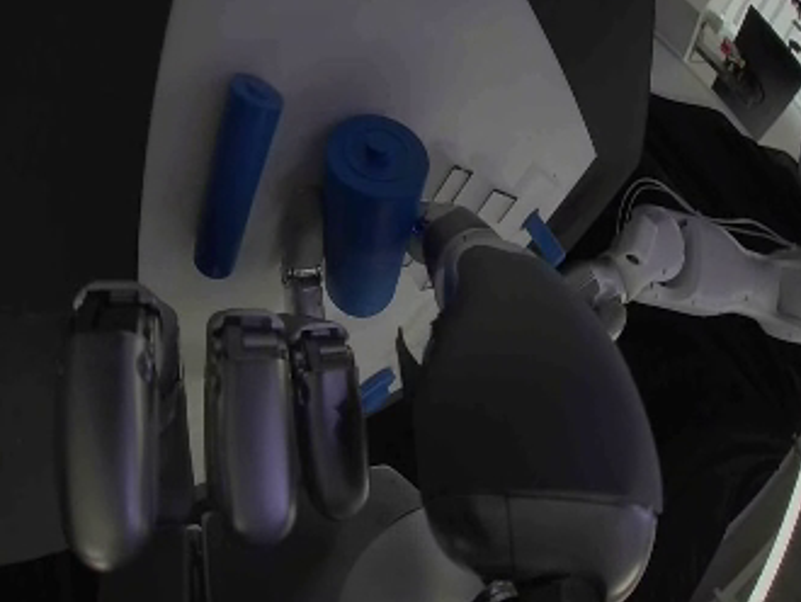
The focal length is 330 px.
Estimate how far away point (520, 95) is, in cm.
15.0
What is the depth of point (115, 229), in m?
0.082
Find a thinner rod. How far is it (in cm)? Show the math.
Pixel: (234, 173)
Opposite edges: (204, 276), (260, 80)
Span in the image = √((260 − 204)² + (276 − 80)²) = 204 px
True span ≈ 5.2 cm
Distance from the camera = focal length × true span / span in the image = 330 × 5.2 / 204 = 8.4 cm
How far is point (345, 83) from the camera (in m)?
0.094
